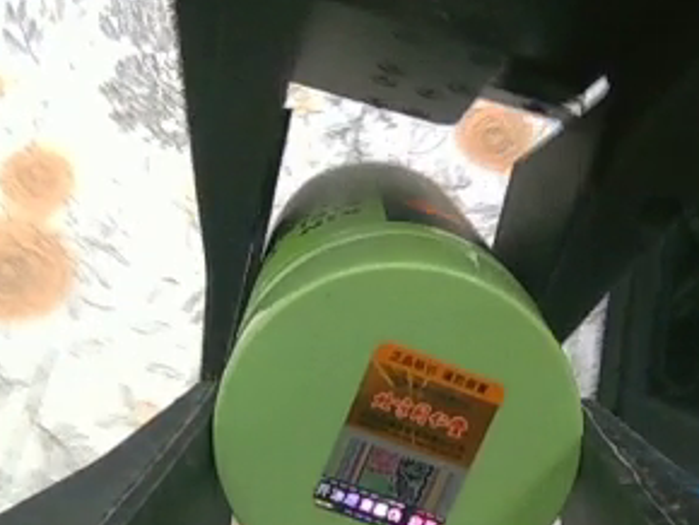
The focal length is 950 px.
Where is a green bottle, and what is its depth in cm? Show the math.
Position in the image: (396, 417)
Edge pixels: (239, 337), (578, 453)
Span in the image = sqrt((578 - 239)^2 + (453 - 337)^2) = 358 px
Actual span: about 4.8 cm
Depth = focal length * actual span / span in the image = 950 * 4.8 / 358 = 12.7 cm
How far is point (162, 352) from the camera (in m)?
0.355
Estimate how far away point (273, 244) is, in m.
0.166
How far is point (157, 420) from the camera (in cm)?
12.7
